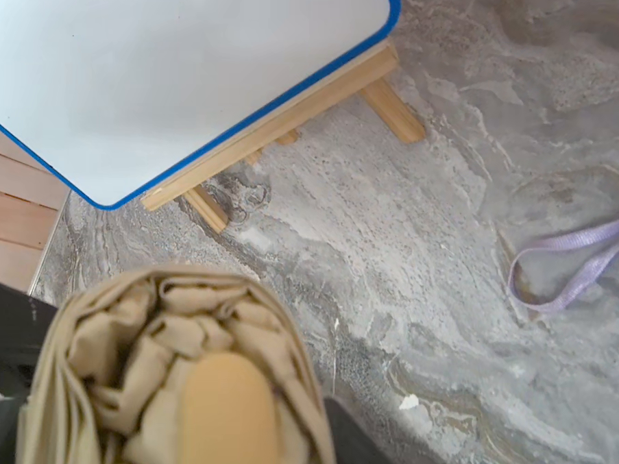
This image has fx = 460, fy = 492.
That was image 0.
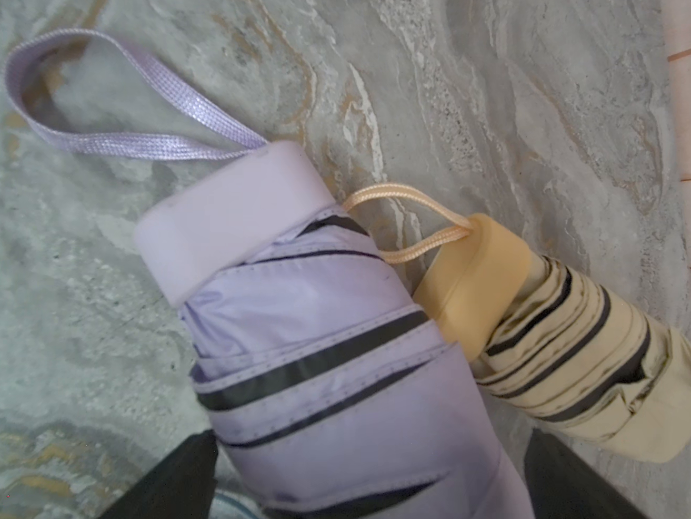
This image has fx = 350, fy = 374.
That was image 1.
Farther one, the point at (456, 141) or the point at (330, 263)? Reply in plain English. Comparing how far the point at (456, 141) and the point at (330, 263) are from the camera, the farther is the point at (456, 141).
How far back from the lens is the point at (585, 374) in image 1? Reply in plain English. The picture puts the point at (585, 374) in image 1 at a depth of 132 millimeters.
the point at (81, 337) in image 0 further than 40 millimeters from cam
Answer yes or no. yes
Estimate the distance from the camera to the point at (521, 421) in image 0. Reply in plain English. The camera is separated from the point at (521, 421) in image 0 by 311 millimeters.
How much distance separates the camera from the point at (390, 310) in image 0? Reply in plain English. The distance from the camera to the point at (390, 310) in image 0 is 354 millimeters.
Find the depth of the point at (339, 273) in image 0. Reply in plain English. The camera sees the point at (339, 273) in image 0 at a depth of 376 millimeters.
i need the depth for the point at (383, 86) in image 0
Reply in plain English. The point at (383, 86) in image 0 has a depth from the camera of 327 millimeters.
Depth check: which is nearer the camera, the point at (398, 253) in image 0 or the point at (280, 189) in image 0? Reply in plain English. Of the point at (280, 189) in image 0 and the point at (398, 253) in image 0, the one nearer the lens is the point at (398, 253) in image 0.
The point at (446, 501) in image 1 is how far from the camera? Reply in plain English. The point at (446, 501) in image 1 lies at roughly 89 millimeters from the camera.
